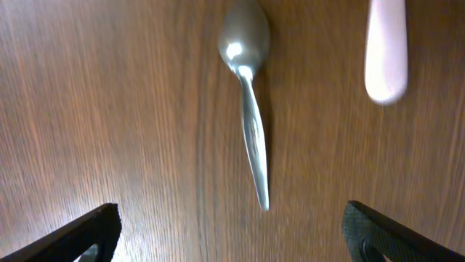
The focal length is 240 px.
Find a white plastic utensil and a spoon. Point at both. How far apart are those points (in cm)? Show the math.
White plastic utensil: at (386, 70), depth ≈ 13.5 cm
Spoon: at (244, 38), depth ≈ 12.8 cm
Difference across the image ≈ 8.4 cm
Depth difference = 13.5 - 12.8 = 0.7 cm
Total distance = √(difference across the image² + depth difference²) = √(8.4² + 0.7²) = 8.4 cm
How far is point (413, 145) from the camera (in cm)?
14.6
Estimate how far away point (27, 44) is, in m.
0.143
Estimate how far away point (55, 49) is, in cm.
14.3
